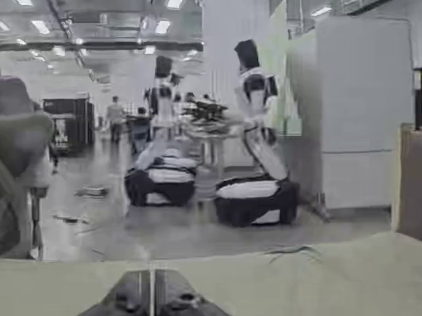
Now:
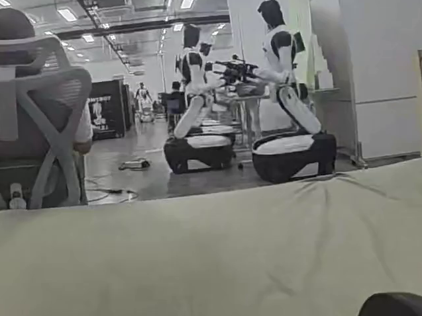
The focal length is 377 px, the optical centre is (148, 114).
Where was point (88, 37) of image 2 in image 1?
[59, 50]
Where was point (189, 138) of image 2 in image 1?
[151, 171]
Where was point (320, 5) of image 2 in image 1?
[297, 49]
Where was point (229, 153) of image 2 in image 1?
[190, 188]
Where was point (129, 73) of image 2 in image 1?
[96, 90]
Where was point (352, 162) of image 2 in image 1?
[313, 210]
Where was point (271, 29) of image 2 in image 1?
[245, 70]
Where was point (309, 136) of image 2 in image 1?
[273, 182]
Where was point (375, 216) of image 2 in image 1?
[342, 310]
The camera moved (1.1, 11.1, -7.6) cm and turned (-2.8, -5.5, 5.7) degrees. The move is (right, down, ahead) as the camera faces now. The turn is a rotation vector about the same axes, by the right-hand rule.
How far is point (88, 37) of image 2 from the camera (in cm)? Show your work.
In image 1: (59, 50)
Lens distortion: small
Without the rotation = (59, 50) rotated by (2.8, 5.5, -5.7) degrees = (89, 40)
Disparity in y = 40 - 37 = 3 px, too small to triangulate
Depth ≈ 811.2 cm
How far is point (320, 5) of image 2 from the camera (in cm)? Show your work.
In image 1: (297, 49)
Lens distortion: too large to triangulate
Depth ≈ 352.9 cm
